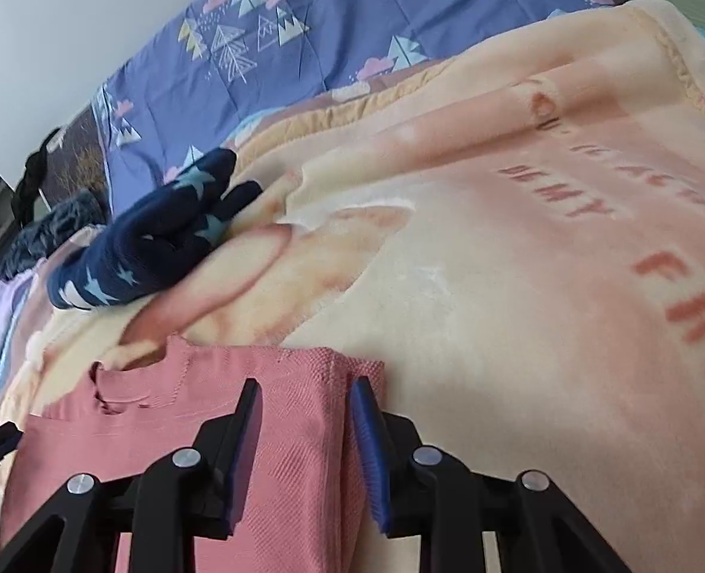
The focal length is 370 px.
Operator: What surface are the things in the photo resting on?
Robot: They are resting on a soft cream blanket with a peach and brown pattern.
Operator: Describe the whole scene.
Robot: A black gripper is held over a pink item of ribbed fabric in the foreground. Behind it is a navy item with light blue stars, and there is more dark fabric at the left edge. At the back is blue fabric printed with trees and triangle shapes.
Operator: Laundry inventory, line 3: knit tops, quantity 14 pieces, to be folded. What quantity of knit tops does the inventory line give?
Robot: The inventory line gives 14 pieces.
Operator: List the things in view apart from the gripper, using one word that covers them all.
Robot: Textiles
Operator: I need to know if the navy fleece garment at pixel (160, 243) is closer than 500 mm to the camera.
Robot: Yep
